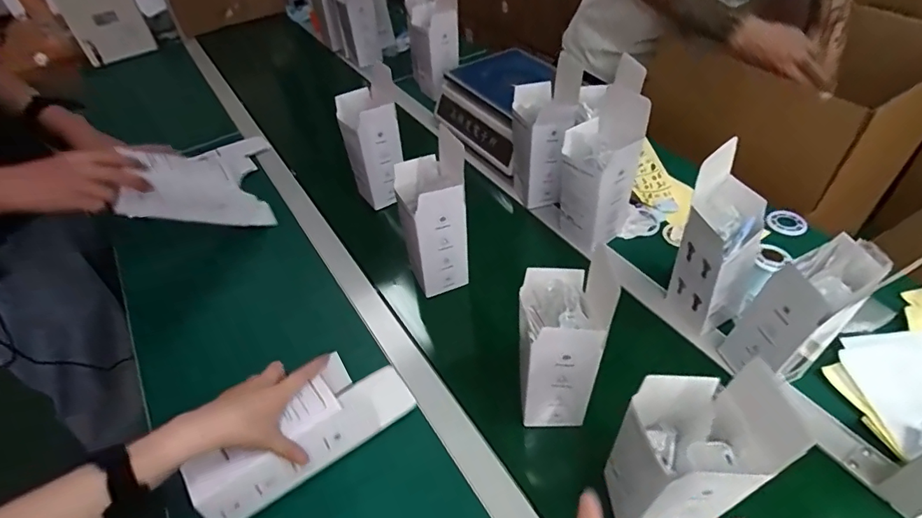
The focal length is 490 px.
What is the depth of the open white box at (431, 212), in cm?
70.7
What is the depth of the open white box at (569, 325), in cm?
55.4
